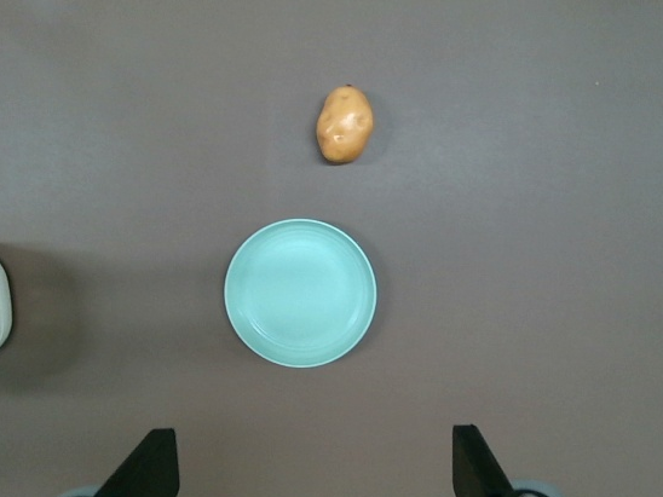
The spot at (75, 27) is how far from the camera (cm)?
about 60 centimetres
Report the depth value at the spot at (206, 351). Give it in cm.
about 64 centimetres
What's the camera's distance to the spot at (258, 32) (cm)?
about 60 centimetres
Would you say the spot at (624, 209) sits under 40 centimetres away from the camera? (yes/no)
no
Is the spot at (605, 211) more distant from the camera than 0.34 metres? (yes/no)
yes
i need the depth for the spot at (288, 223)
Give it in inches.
about 24 inches
